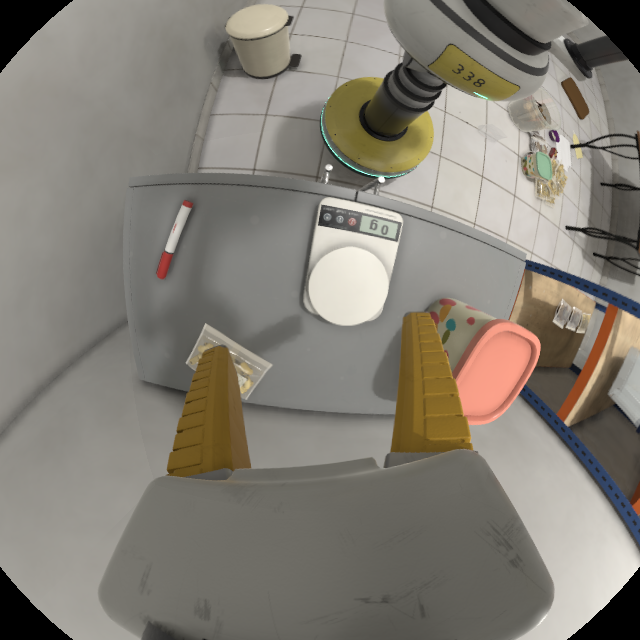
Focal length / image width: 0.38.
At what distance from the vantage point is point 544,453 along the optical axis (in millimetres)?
378

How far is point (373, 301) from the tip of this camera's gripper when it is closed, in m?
0.22

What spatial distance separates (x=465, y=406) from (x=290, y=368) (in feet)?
1.00

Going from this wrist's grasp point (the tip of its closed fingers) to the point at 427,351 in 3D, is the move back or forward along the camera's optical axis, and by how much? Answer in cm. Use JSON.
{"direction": "back", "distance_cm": 6.5}

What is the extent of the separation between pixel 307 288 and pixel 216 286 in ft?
0.50

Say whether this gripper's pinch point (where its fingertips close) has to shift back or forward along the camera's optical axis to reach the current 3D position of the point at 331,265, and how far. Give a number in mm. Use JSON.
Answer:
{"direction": "forward", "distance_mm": 171}

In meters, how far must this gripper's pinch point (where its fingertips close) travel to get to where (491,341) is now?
0.25

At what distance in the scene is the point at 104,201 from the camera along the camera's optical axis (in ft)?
1.41

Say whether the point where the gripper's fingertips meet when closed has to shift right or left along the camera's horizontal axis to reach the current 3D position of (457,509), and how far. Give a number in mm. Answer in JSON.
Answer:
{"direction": "right", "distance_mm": 26}

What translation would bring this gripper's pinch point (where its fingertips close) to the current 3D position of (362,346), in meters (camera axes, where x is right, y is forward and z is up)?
(0.079, 0.263, -0.029)

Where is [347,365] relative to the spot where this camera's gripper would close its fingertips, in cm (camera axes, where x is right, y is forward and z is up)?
(5.3, 27.6, -6.5)

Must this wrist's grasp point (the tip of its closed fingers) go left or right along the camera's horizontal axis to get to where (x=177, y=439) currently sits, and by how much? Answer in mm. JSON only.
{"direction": "left", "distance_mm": 50}

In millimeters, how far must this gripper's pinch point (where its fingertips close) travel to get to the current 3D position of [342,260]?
201

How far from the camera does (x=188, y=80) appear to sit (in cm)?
52.5

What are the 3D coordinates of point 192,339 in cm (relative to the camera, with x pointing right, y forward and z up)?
(-23.4, 40.4, -3.6)

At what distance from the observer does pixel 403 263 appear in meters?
0.38

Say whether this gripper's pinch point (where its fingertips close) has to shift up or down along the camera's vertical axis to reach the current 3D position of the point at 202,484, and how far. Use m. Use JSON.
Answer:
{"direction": "down", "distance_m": 0.020}

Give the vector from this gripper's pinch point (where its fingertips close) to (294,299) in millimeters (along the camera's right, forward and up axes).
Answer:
(-38, 222, 52)

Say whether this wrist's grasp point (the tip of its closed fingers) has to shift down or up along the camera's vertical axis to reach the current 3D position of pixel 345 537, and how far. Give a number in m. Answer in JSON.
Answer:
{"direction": "down", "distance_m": 0.017}

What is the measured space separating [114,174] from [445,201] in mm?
1413
